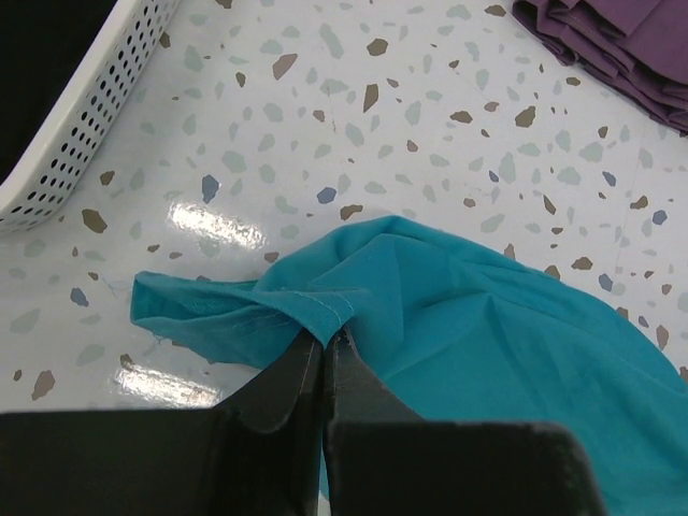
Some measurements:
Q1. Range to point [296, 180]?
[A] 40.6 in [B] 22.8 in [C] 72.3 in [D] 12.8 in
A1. D

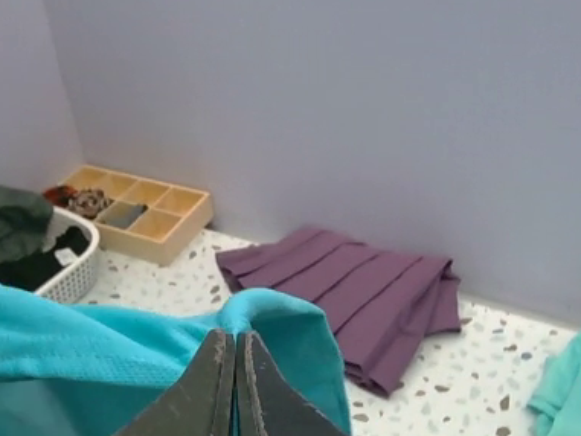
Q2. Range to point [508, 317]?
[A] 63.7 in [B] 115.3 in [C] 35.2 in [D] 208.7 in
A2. C

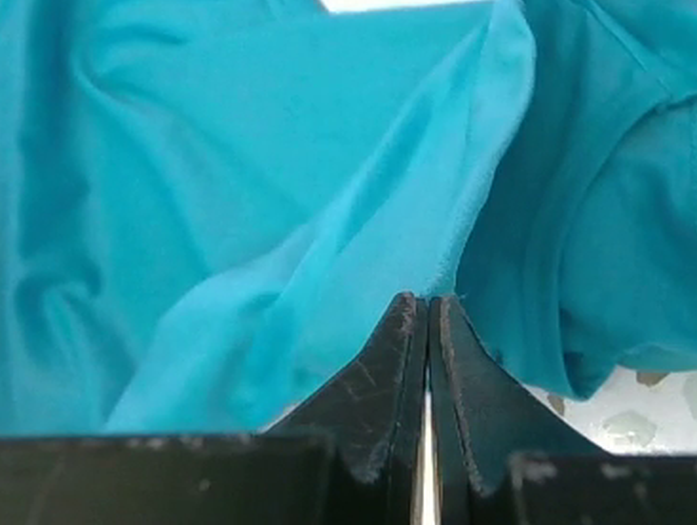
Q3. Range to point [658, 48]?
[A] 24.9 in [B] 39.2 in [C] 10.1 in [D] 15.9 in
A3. C

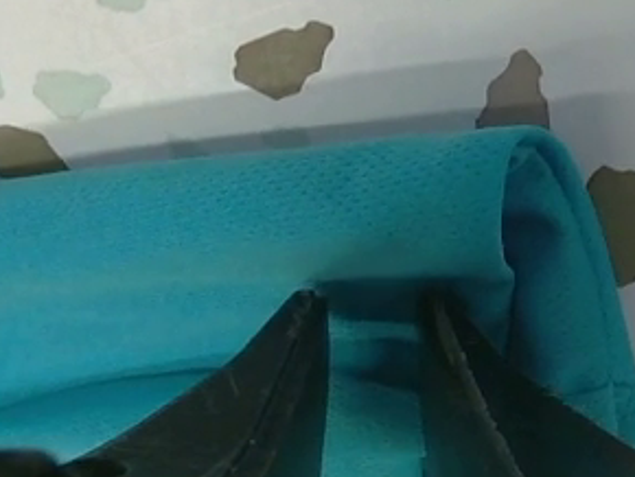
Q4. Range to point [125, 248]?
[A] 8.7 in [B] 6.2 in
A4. B

